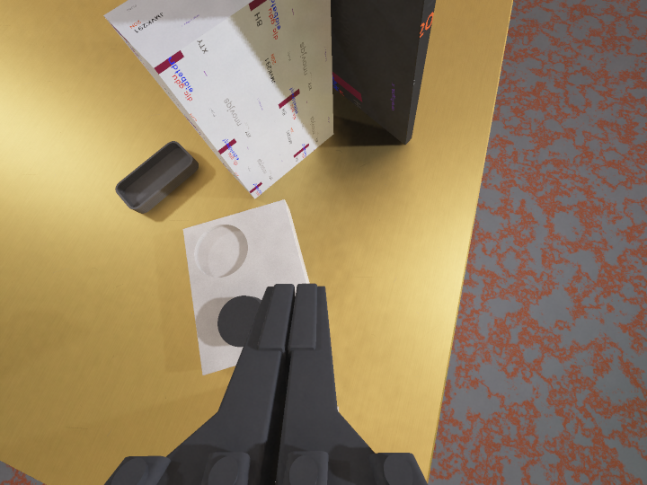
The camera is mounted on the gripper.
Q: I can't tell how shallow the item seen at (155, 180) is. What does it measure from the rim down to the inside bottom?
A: 8 millimetres
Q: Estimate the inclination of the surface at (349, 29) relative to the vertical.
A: 17°
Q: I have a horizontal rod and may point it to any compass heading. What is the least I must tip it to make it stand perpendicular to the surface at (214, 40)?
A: 0°
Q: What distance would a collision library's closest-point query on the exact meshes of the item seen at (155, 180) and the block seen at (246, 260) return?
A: 54 millimetres
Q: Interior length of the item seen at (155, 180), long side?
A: 68 millimetres
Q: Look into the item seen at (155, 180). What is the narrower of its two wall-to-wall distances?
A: 32 millimetres
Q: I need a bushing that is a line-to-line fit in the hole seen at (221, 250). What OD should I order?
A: 43 millimetres
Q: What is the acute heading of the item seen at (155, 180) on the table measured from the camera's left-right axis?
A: 46°
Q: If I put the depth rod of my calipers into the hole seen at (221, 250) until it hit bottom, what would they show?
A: 5 millimetres
